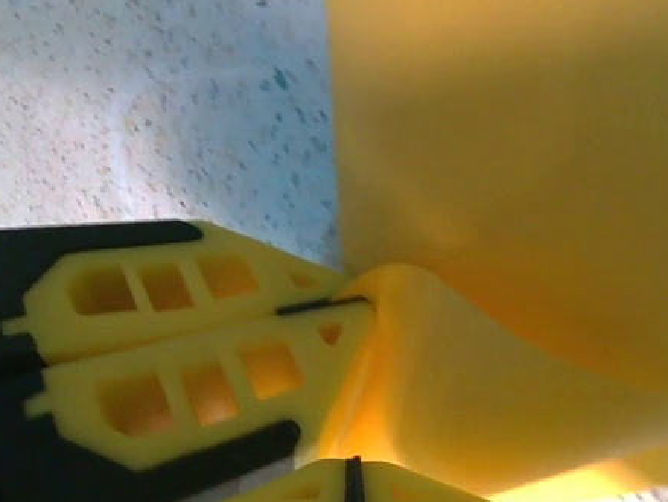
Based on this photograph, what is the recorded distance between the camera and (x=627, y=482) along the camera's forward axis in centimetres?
9.2

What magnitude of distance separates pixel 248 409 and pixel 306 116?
0.208 ft

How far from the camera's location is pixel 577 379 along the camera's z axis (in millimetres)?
94

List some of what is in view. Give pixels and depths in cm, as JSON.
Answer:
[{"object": "tabletop", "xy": [117, 67], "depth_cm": 18.5}, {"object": "paper sheet", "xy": [572, 111], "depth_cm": 8.4}]

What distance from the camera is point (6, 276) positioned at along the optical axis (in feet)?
0.309

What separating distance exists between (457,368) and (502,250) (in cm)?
2.4

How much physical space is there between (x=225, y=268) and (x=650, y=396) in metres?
0.075

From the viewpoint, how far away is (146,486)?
7.9 cm

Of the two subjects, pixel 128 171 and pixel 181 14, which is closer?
pixel 181 14

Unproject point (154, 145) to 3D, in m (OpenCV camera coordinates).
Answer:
(-0.054, -0.032, 0.181)

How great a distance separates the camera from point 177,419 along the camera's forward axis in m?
0.087

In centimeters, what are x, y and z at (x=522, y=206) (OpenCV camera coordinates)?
(3.0, -0.7, 9.4)

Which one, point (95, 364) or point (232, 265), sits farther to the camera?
point (232, 265)

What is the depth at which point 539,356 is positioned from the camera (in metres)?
0.098

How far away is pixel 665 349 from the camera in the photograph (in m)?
0.082

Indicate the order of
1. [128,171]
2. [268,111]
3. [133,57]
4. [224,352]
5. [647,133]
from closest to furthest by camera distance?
[647,133]
[224,352]
[268,111]
[133,57]
[128,171]

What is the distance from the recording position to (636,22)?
0.245ft

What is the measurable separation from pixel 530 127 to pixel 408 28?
0.028 metres
